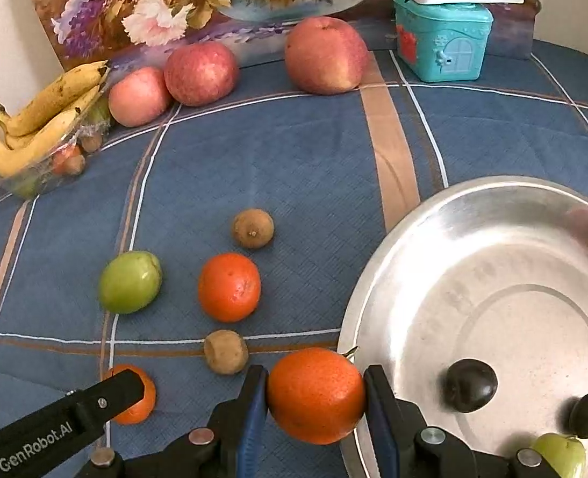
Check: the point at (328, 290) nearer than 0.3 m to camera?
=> yes
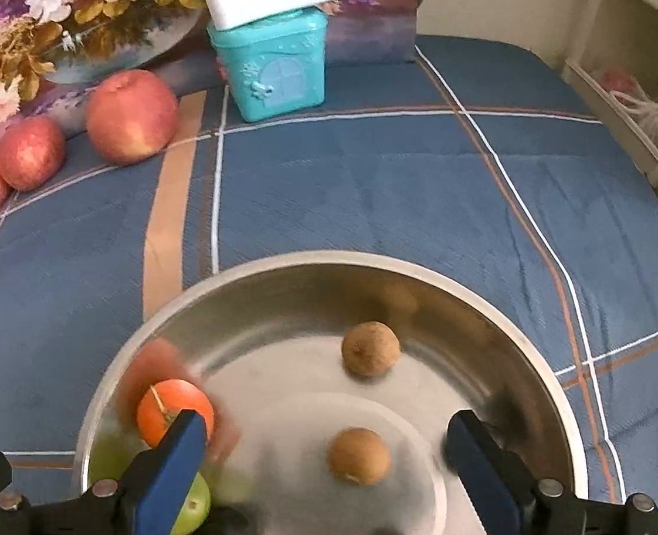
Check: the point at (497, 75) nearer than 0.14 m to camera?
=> no
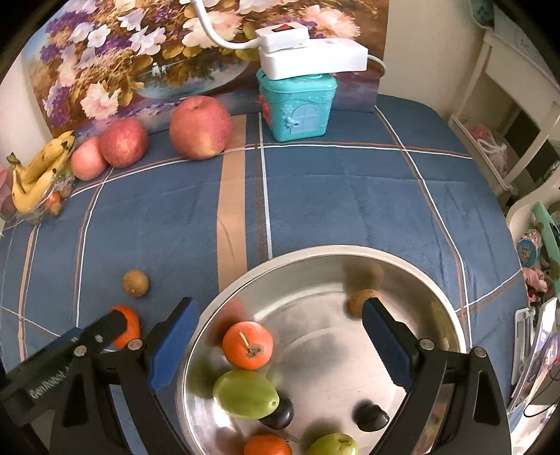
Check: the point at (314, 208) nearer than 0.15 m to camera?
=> no
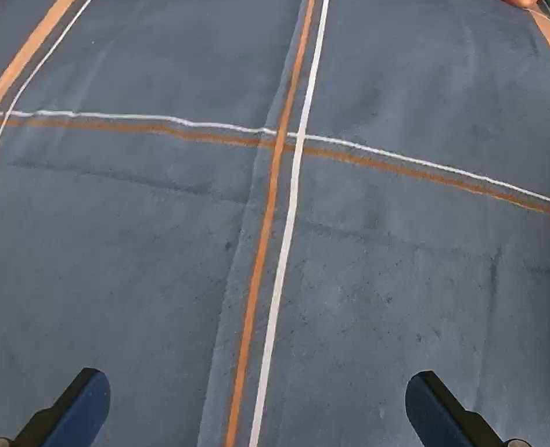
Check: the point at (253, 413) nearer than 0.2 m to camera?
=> yes
